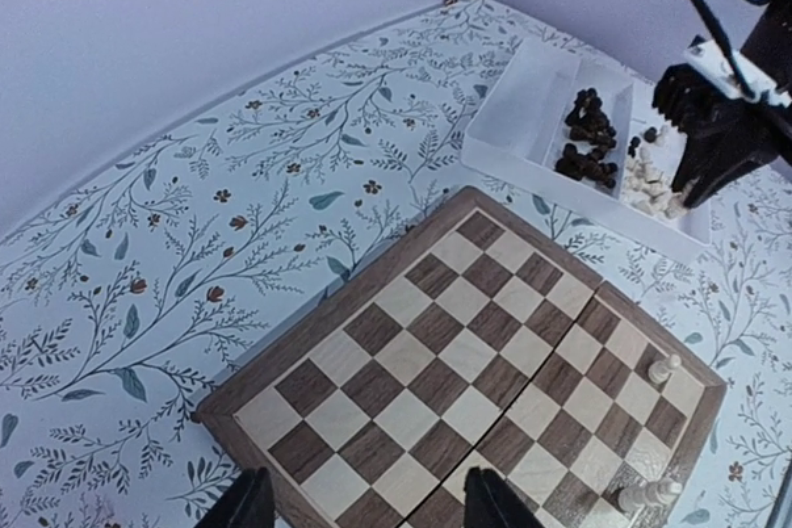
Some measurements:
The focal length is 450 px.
How far do I shift left or right to line up with the board at column 478, row 348? Measure in centimeters. No need to be exact. Number only. Count right as positive.
7
How far do I shift left or right to line up with the white partitioned tray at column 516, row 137? Measure in centimeters. No need to be exact. Number only. Count right as positive.
16
How far do I shift left or right to line up with the pawn at column 658, row 373? Measure in centimeters. No need to be exact. Number only. Positive means right.
21
